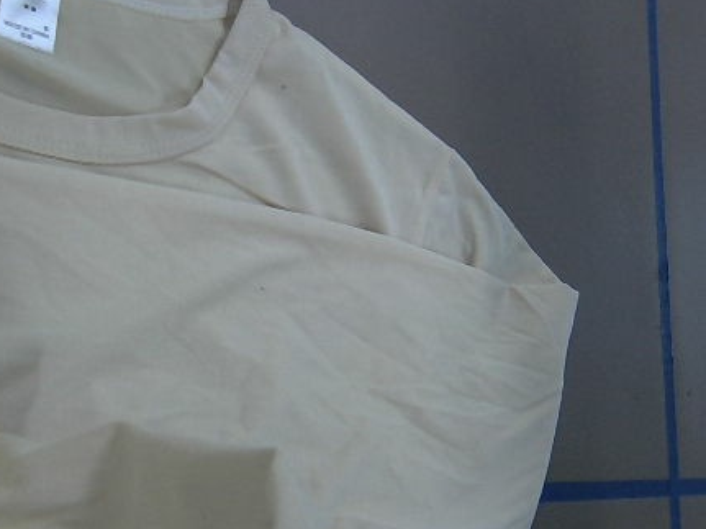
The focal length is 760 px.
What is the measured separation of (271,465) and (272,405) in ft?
0.289

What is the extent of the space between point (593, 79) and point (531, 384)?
206 millimetres

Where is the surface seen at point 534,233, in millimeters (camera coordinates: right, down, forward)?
(98, -17, 424)

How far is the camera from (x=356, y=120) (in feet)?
1.156

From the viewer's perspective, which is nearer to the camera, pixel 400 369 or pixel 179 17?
pixel 179 17

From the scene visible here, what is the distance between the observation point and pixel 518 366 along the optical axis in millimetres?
380

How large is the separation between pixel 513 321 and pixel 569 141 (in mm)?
129

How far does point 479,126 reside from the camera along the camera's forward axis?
1.344ft

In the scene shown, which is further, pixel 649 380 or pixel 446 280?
pixel 649 380

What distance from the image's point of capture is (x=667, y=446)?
468 millimetres

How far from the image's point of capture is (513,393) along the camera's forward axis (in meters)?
0.373

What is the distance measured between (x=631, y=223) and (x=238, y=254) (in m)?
0.280

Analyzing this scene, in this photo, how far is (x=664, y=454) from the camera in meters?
0.465

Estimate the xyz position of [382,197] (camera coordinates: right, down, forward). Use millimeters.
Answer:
(13, -31, 355)

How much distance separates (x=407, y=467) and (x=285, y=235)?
0.373ft

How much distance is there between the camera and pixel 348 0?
1.201 ft

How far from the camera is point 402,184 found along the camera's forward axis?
36.6cm

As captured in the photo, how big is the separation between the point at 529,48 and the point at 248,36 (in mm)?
192

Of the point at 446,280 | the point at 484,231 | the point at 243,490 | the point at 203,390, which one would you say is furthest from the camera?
the point at 484,231

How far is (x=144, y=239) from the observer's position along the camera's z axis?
280mm

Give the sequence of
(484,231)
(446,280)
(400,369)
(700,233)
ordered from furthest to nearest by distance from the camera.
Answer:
(700,233)
(484,231)
(446,280)
(400,369)

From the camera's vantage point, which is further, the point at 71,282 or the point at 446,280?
the point at 446,280

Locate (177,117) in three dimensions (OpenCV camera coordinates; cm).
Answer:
(-6.9, -5.8, 29.8)
